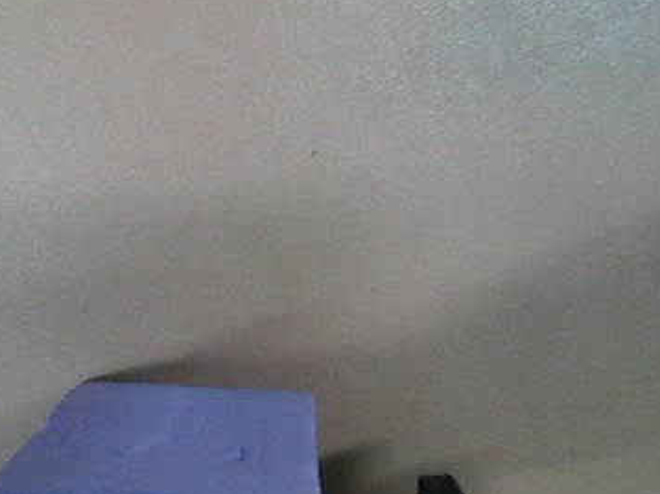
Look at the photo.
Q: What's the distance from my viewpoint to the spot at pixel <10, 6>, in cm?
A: about 15.8 cm
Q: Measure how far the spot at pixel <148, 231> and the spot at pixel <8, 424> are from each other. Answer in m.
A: about 0.062 m
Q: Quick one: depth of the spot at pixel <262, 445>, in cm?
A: about 14.3 cm
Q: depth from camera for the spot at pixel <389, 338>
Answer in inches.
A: about 6.9 in
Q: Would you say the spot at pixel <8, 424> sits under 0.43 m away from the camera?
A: yes
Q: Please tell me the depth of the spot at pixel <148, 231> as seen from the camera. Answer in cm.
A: about 16.7 cm
